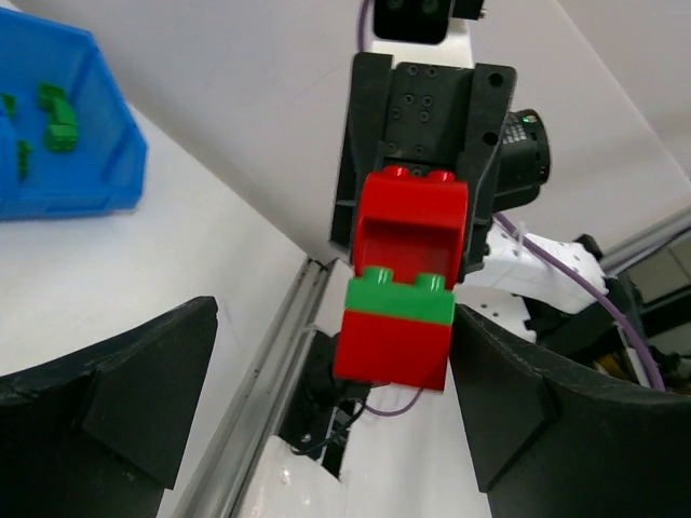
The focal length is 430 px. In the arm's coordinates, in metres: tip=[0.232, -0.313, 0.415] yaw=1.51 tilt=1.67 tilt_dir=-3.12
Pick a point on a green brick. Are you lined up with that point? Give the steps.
Green brick: at (375, 294)
Spot straight below the gripper: (328, 310)
Gap right in the image: about -0.003 m
Gap up in the image: about -0.012 m (measured parallel to the ground, though from here the point appears above the landing spot)
Image right, in the arm's axes = (cos(yaw), sin(yaw)) = (cos(1.51), sin(1.51)) = (0.061, 0.998)
Image up, in the arm's axes = (-sin(yaw), cos(yaw)) = (-0.998, 0.061)
Move = gap right * image right + gap up * image up = -0.003 * (0.061, 0.998) + (-0.012) * (-0.998, 0.061) = (0.012, -0.004) m
Goal = tip + move = (0.232, -0.313) + (0.012, -0.004) = (0.244, -0.317) m
Distance to move = sqrt(0.012^2 + (-0.004)^2) = 0.013 m
Lined up (within 0.02 m)? 0.013 < 0.02, so yes
